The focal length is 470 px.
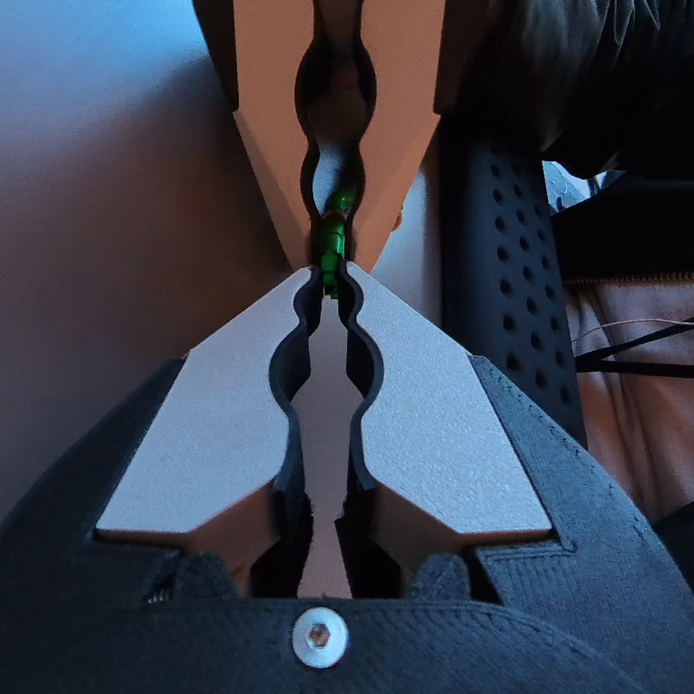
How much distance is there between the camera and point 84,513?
0.068m

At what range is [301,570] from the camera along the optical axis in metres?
0.148

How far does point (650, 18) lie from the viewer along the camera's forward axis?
12.21 inches

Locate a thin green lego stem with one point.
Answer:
(332,245)

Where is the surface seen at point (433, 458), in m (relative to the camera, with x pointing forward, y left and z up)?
(0.077, -0.014, -0.017)

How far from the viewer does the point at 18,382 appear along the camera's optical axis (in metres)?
0.111

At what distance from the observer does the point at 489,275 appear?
0.777 feet

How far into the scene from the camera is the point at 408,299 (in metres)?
0.222

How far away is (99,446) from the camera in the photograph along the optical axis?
78 mm

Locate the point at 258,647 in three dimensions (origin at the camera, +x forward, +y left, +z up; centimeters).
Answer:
(5.2, 1.0, -3.1)

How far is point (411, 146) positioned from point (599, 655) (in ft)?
0.429

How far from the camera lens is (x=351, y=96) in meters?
0.238
